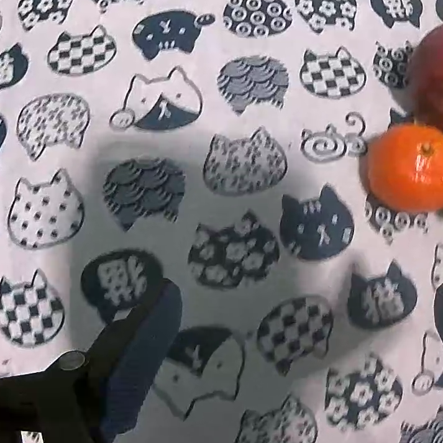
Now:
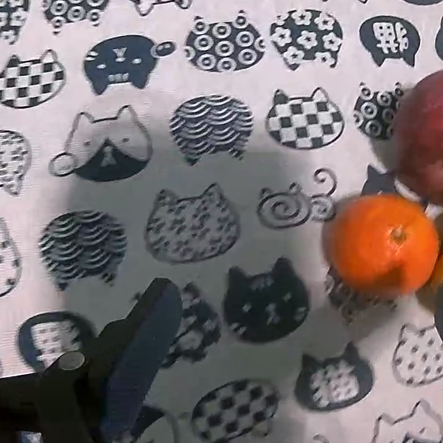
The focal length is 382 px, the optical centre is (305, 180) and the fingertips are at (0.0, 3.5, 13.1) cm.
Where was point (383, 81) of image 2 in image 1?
[394, 40]
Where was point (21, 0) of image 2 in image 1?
out of view
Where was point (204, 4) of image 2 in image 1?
out of view
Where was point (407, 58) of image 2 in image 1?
[413, 20]
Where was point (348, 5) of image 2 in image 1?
out of view
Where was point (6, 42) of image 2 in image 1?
[55, 22]
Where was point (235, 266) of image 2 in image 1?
[287, 194]
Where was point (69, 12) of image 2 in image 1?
out of view
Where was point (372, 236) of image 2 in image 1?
[404, 154]
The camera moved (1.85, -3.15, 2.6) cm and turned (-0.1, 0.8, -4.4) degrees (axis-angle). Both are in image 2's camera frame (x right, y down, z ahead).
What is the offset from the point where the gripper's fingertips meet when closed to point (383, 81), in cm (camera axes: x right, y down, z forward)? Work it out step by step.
In image 1: (394, 40)
Lens distortion: too large to triangulate
Depth by eye ≈ 21.3 cm
Right of the camera ≈ 4.5 cm
Down from the camera ≈ -5.8 cm
From the fingertips = (right, down, depth) - fingertips = (4.5, -5.8, 21.3) - (0.0, 3.5, 13.1) = (4.5, -9.3, 8.2) cm
Would the fingertips close on that exact spot? no
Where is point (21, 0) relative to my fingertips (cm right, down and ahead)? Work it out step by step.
In image 1: out of view, so can't triangulate
Depth by eye ≈ 15.3 cm
Right of the camera ≈ -16.1 cm
Down from the camera ≈ -10.2 cm
From the fingertips = (right, down, depth) - fingertips = (-16.1, -10.2, 15.3) - (0.0, 3.5, 13.1) = (-16.1, -13.7, 2.2) cm
Would the fingertips close on that exact spot? no
